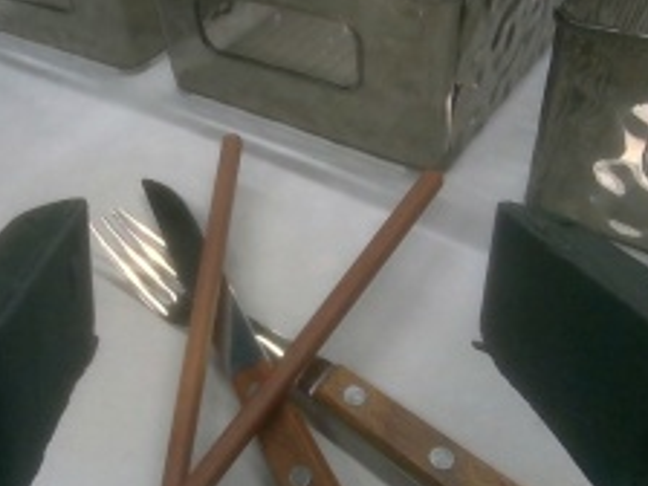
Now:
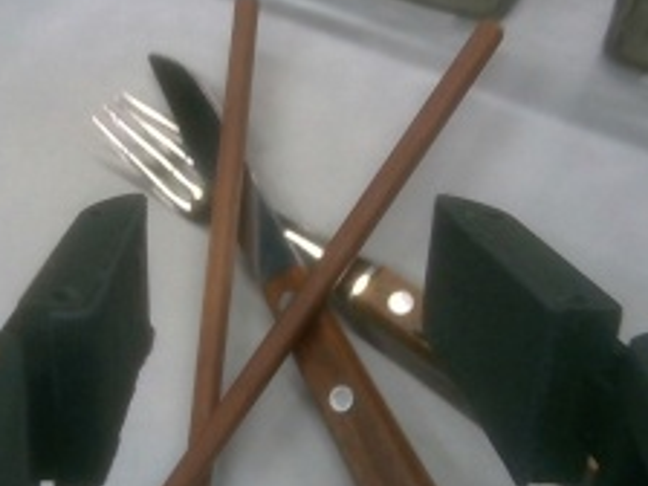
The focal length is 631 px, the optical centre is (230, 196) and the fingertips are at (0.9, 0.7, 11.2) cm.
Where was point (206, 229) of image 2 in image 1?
[185, 329]
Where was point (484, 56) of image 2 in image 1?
[427, 196]
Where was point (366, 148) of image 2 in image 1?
[327, 269]
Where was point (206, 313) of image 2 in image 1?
[180, 401]
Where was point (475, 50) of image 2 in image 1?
[420, 191]
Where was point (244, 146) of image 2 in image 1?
[223, 259]
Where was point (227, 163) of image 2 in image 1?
[207, 271]
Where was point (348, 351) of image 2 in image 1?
[308, 437]
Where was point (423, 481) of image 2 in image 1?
out of view
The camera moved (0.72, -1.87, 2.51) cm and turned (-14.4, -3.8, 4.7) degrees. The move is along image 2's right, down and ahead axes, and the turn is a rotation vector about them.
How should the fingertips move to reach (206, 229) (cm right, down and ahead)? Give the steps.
Same point in image 1: (185, 329)
Lens distortion: small
Corrected for the turn = (185, 329) rotated by (14.4, 3.8, -4.7) degrees = (232, 170)
Shift in y = 170 - 229 = -59 px
Pixels from centre = 170 - 196 = -26 px
Depth = (focal length * move down - pixels from centre * move ahead) / shift = (631 * (-1.87) - (-26) * 2.51) / (-59) = (-1179.97 - (-65.26)) / (-59) = -1114.71 / (-59) = 18.9 cm
Right of the camera = (x - centre x) * depth / focal length = (206 - 230) * 18.9 / 631 = -0.7 cm
Down from the camera = (y - centre y) * depth / focal length = (229 - 196) * 18.9 / 631 = 1.0 cm
Offset = (right, down, depth) - fingertips = (-0.7, 1.0, 18.9) - (0.9, 0.7, 11.2) = (-1.6, 0.3, 7.7) cm
Between the fingers? no
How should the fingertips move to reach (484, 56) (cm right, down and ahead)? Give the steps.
Same point in image 1: (427, 196)
Lens distortion: small
Corrected for the turn = (427, 196) rotated by (14.4, 3.8, -4.7) degrees = (475, 13)
Shift in y = 13 - 56 = -43 px
Pixels from centre = 13 - 196 = -183 px
Depth = (focal length * move down - pixels from centre * move ahead) / shift = (631 * (-1.87) - (-183) * 2.51) / (-43) = (-1179.97 - (-459.33)) / (-43) = -720.64 / (-43) = 16.8 cm
Right of the camera = (x - centre x) * depth / focal length = (484 - 230) * 16.8 / 631 = 6.8 cm
Down from the camera = (y - centre y) * depth / focal length = (56 - 196) * 16.8 / 631 = -3.7 cm
Offset = (right, down, depth) - fingertips = (6.8, -3.7, 16.8) - (0.9, 0.7, 11.2) = (5.9, -4.4, 5.6) cm
Between the fingers? no
